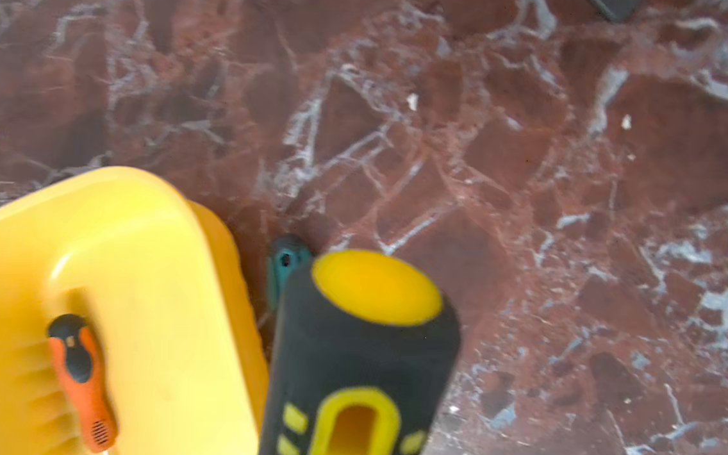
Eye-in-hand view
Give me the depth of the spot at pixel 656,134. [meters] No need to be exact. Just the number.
0.24
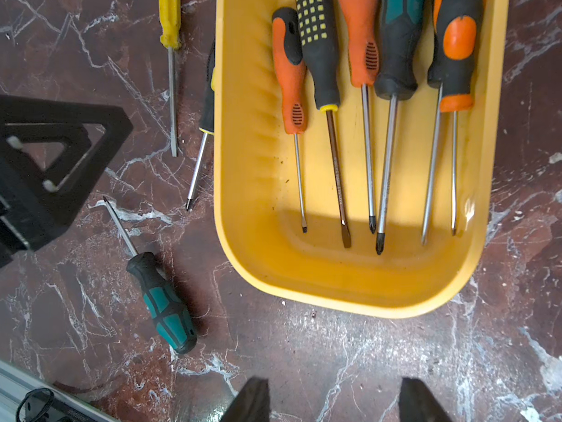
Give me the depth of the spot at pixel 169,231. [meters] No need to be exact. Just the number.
0.34
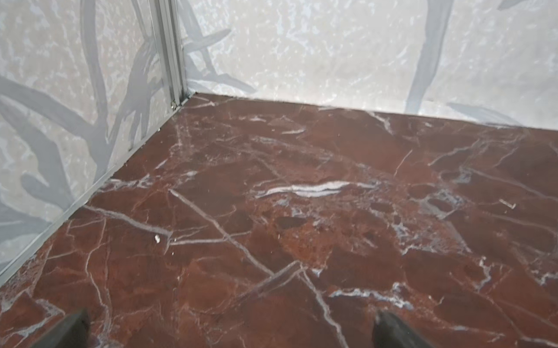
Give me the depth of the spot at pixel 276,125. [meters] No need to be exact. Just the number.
0.41
